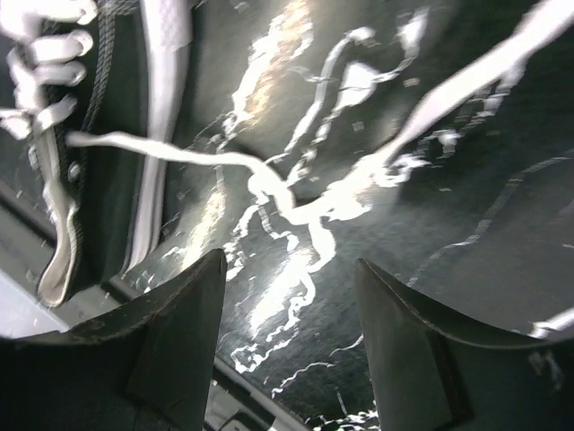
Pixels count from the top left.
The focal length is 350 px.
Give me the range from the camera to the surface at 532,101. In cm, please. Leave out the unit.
13
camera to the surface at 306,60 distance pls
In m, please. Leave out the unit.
0.16
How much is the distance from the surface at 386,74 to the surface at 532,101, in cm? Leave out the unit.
6
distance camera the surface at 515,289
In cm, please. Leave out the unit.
17
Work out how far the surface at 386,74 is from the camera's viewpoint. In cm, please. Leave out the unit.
15
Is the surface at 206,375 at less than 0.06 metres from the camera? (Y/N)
N
